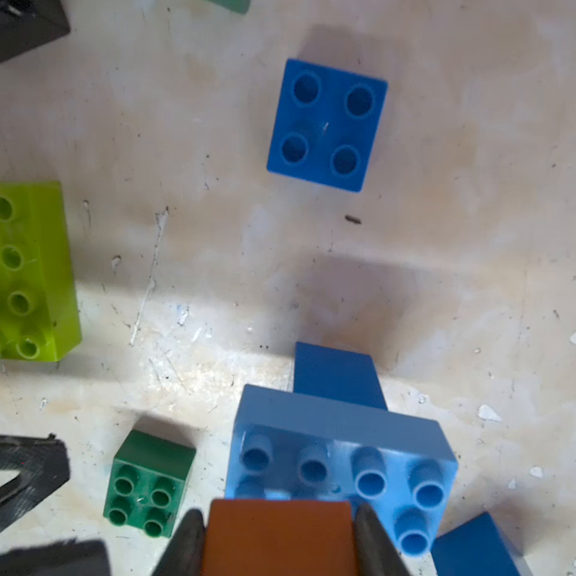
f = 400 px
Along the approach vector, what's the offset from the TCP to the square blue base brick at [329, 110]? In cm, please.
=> 7.4 cm
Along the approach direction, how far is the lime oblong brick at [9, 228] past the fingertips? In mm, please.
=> 75 mm
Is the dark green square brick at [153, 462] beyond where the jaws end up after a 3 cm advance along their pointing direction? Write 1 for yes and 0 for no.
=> 1
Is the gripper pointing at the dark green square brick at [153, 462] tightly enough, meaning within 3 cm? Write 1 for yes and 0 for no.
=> 0
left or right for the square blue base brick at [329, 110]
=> right
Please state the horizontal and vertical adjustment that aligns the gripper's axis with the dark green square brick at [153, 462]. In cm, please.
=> left by 5.3 cm; down by 4.8 cm
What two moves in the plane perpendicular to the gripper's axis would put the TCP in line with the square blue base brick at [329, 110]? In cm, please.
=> right by 1.6 cm; up by 8.1 cm
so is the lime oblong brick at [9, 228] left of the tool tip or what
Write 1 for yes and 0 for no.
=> 1
